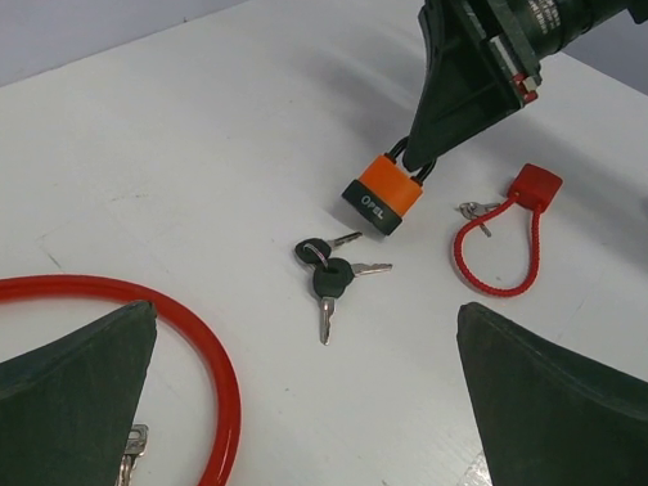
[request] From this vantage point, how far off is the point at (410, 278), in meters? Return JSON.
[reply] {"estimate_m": 0.350}
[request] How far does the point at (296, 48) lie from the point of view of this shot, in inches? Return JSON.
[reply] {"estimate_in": 20.4}
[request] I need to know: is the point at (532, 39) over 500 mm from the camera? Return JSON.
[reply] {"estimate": false}
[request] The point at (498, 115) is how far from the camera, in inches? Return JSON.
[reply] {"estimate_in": 13.3}
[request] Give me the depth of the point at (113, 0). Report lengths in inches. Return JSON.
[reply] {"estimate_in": 17.5}
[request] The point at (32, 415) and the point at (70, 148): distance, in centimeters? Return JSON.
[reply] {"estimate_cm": 34.8}
